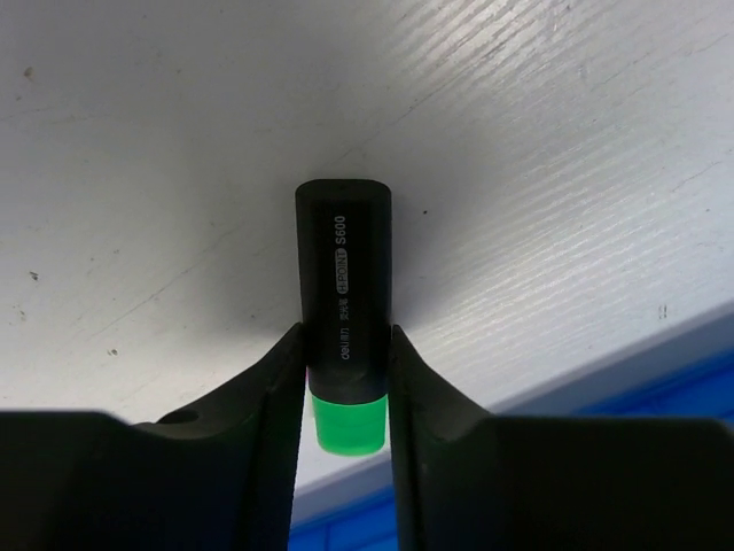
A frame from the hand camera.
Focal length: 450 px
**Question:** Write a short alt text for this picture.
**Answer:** A black and green highlighter sits between two dark gripper fingers above a scuffed pale surface.

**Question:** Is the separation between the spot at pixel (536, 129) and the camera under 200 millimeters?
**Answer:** Yes

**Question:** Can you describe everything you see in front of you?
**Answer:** A black highlighter with a green end is between my two dark gripper fingers, with small pale lettering along its barrel. Behind it is a whitish surface with scratches, fine grain lines and dark specks. Something bright blue shows along the lower right edge.

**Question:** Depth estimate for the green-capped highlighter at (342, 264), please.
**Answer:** 117 millimeters

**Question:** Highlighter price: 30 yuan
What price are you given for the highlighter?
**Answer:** The highlighter's price is given as 30 yuan.

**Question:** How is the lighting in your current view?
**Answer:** The light is uneven, with a shiny glare on the pale surface toward the upper right and the gripper fingers left very dark.

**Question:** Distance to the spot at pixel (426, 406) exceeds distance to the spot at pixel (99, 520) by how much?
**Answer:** 47 millimeters

